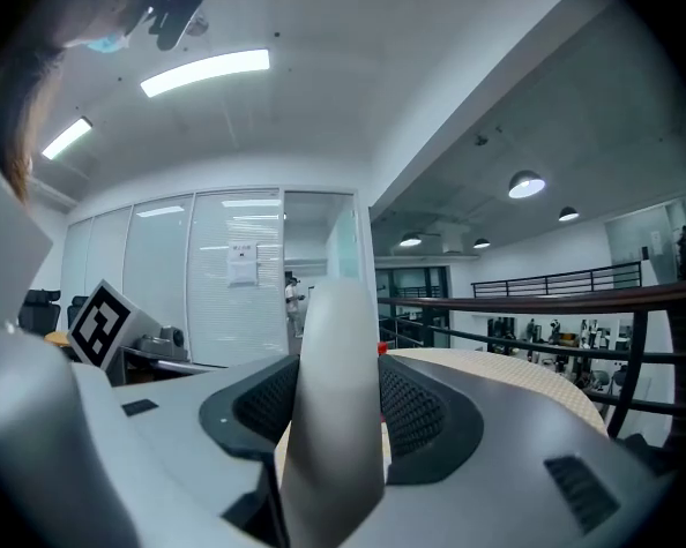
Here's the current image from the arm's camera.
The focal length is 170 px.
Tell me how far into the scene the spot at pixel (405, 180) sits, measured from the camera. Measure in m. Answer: 1.54
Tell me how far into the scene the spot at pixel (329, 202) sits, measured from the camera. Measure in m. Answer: 2.20
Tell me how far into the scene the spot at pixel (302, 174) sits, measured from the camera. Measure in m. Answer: 1.94
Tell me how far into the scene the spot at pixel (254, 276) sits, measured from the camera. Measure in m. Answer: 1.73
